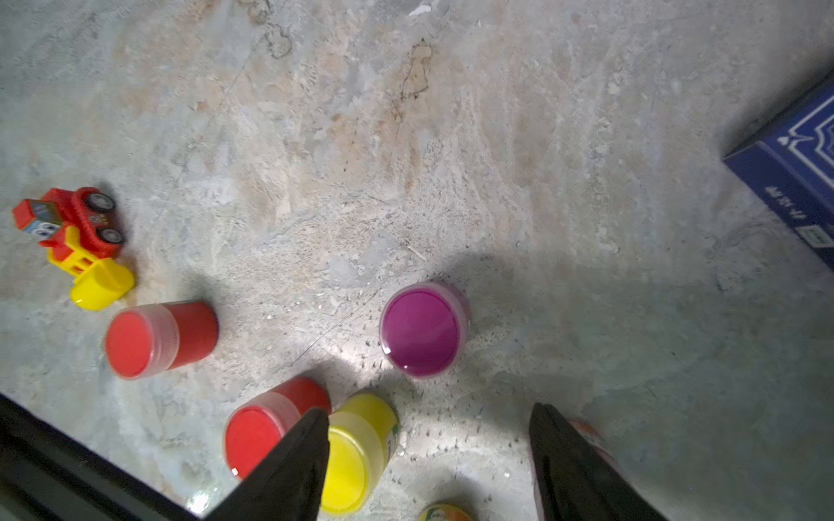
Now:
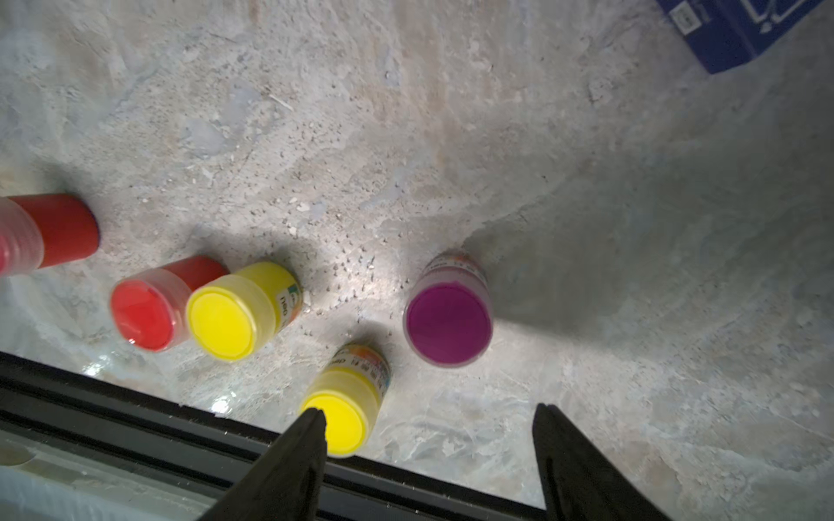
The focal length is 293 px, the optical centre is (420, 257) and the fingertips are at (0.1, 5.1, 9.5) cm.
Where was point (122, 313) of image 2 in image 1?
[235, 442]
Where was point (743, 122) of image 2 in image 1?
out of view
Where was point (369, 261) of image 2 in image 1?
[477, 410]
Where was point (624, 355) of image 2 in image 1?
out of view
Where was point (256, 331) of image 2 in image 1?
[369, 483]
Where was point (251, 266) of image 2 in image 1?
[358, 399]
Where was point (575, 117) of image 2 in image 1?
[704, 302]
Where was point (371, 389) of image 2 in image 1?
out of view
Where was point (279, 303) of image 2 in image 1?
[387, 449]
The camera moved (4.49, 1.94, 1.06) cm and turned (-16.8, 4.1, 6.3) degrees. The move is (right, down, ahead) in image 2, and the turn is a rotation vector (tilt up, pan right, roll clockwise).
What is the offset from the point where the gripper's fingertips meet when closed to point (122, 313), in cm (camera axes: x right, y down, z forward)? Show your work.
Same point in image 1: (235, 442)
Lens distortion: small
Corrected for the turn = (235, 442) rotated by (16.8, -4.1, -6.3) degrees = (247, 361)
Parallax in x = 247 - 122 = 125 px
Pixels from centre = 247 - 420 = -173 px
Depth = (focal length * move right - pixels from centre * move ahead) / parallax = (293 * 4.49 - (-173) * 1.06) / 125 = (1315.57 - (-183.38)) / 125 = 1498.95 / 125 = 12.0 cm
Right of the camera = (x - centre x) * depth / focal length = (122 - 420) * 12.0 / 293 = -12.2 cm
Down from the camera = (y - centre y) * depth / focal length = (313 - 257) * 12.0 / 293 = 2.3 cm
From the fingertips = (right, down, depth) - fingertips = (-12.2, 2.3, 12.0) - (0.1, 5.1, 9.5) = (-12.3, -2.8, 2.5) cm
Between the fingers? no
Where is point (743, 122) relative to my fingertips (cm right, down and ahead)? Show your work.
Same point in image 1: out of view, so can't triangulate
Estimated depth: about 10.7 cm
Right of the camera: about 11.9 cm
Down from the camera: about -4.6 cm
From the fingertips = (right, down, depth) - fingertips = (11.9, -4.6, 10.7) - (0.1, 5.1, 9.5) = (11.8, -9.7, 1.2) cm
Between the fingers? no
